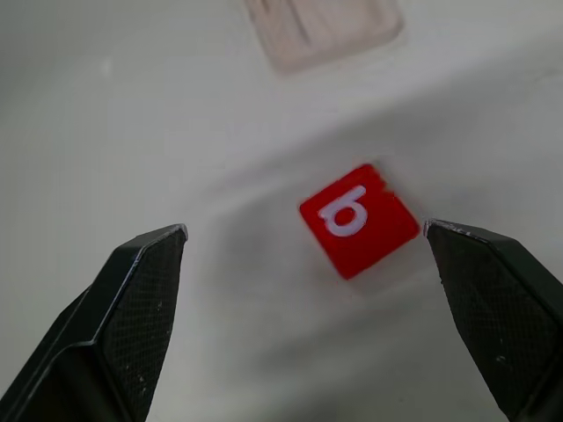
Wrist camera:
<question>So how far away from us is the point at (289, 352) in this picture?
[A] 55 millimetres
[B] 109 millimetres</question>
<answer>[B]</answer>
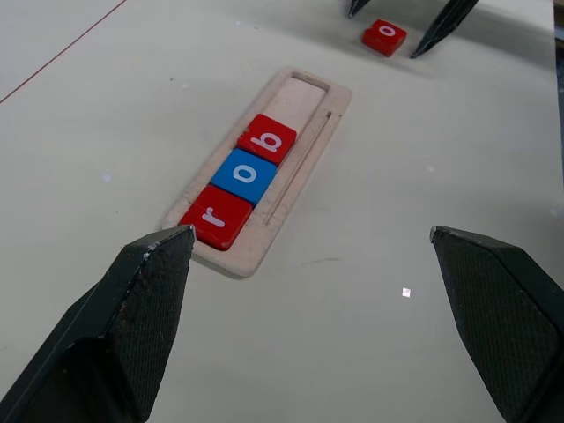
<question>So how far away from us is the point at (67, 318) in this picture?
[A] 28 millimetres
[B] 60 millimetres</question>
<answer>[B]</answer>
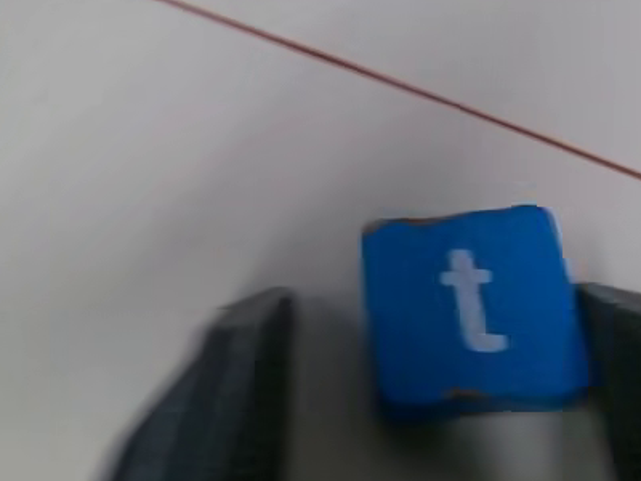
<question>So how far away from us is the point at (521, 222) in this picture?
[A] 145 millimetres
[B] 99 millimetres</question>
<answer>[B]</answer>
